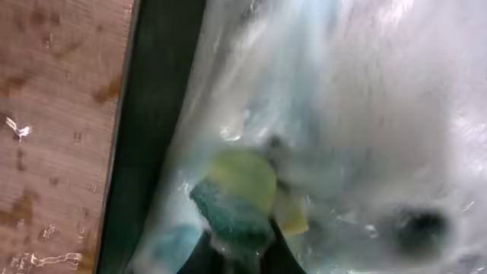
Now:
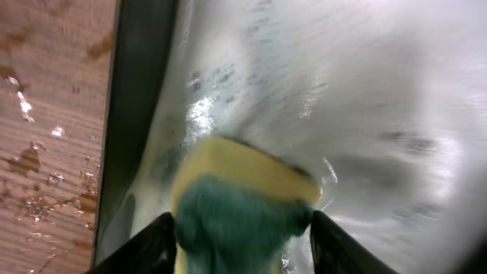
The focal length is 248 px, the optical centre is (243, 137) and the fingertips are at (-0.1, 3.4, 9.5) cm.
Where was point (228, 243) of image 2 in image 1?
out of view
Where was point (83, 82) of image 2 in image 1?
[86, 128]
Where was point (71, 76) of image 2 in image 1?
[74, 121]
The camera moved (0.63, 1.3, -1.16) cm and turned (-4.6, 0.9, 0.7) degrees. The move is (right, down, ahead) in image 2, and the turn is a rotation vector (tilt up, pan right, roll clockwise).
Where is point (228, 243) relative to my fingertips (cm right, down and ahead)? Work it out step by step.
In image 1: out of view, so can't triangulate
Depth by eye ≈ 8.3 cm
Right of the camera = (x - centre x) * depth / focal length = (228 - 243) * 8.3 / 248 = -0.5 cm
Down from the camera = (y - centre y) * depth / focal length = (243 - 137) * 8.3 / 248 = 3.5 cm
Offset = (right, down, depth) - fingertips = (-0.5, 3.5, 8.3) - (-0.1, 3.4, 9.5) = (-0.4, 0.1, -1.2) cm
Between the fingers? yes
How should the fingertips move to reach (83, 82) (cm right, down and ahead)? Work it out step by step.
In image 1: (86, 128)
Lens distortion: small
With the camera's turn undone = (86, 128) rotated by (4.6, -0.9, -0.7) degrees = (79, 110)
Parallax in y = 110 - 82 = 28 px
Pixels from centre = 110 - 137 = -27 px
Depth = (focal length * move down - pixels from centre * move ahead) / parallax = (248 * 1.3 - (-27) * (-1.16)) / 28 = (322.4 - 31.32) / 28 = 291.08 / 28 = 10.4 cm
Right of the camera = (x - centre x) * depth / focal length = (83 - 243) * 10.4 / 248 = -6.7 cm
Down from the camera = (y - centre y) * depth / focal length = (82 - 137) * 10.4 / 248 = -2.3 cm
Offset = (right, down, depth) - fingertips = (-6.7, -2.3, 10.4) - (-0.1, 3.4, 9.5) = (-6.6, -5.7, 0.9) cm
Between the fingers? no
